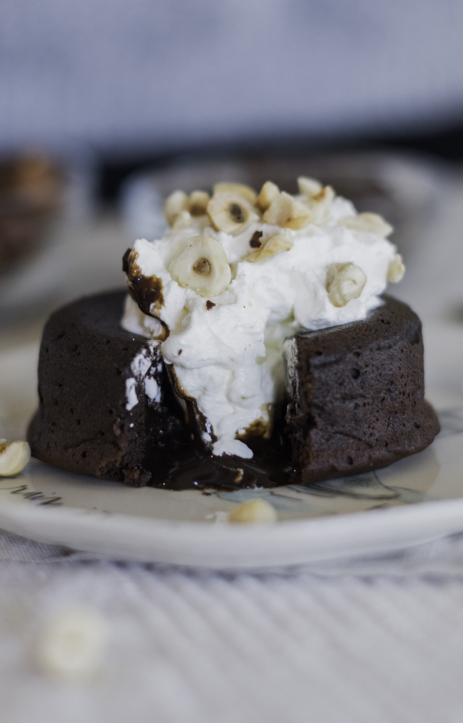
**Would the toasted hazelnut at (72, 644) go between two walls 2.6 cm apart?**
Yes

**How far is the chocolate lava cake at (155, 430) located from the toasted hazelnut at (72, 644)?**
5.7 cm

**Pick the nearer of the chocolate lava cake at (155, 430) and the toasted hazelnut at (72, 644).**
The toasted hazelnut

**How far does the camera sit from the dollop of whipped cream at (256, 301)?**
19.5 cm

